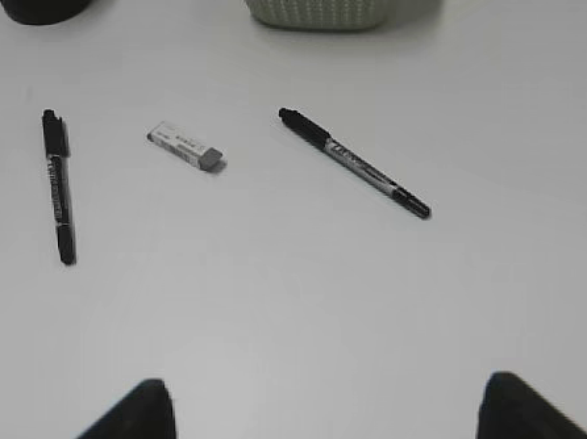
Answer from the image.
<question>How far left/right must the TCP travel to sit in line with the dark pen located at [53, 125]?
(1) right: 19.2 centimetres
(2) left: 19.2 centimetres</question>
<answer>(2) left: 19.2 centimetres</answer>
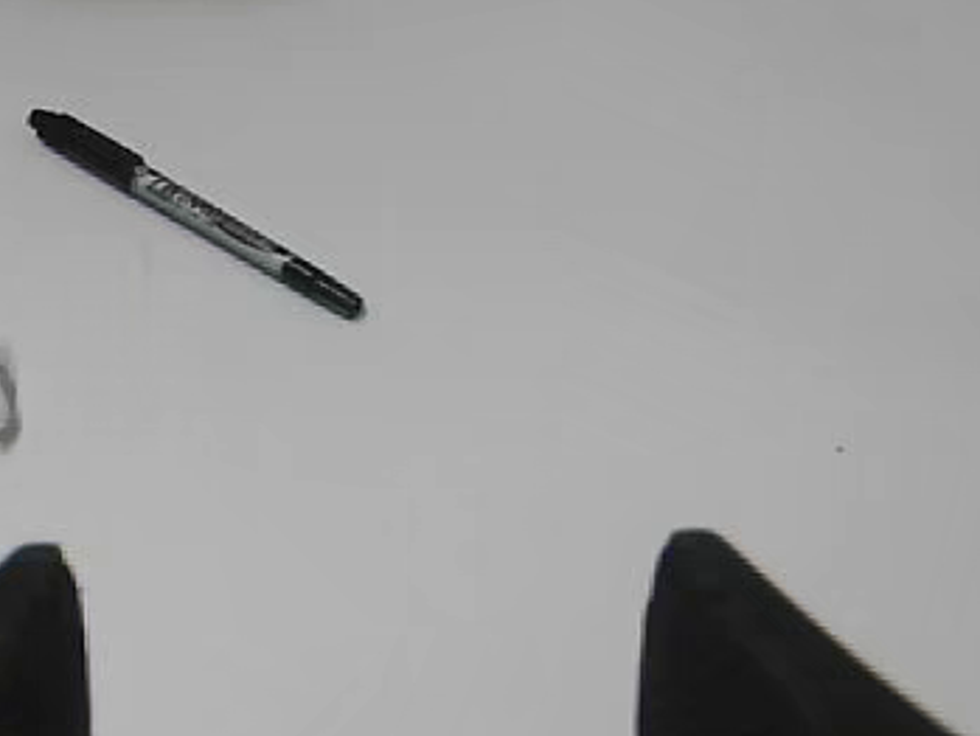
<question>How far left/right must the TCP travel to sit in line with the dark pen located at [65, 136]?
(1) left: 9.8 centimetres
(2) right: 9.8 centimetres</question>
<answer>(1) left: 9.8 centimetres</answer>
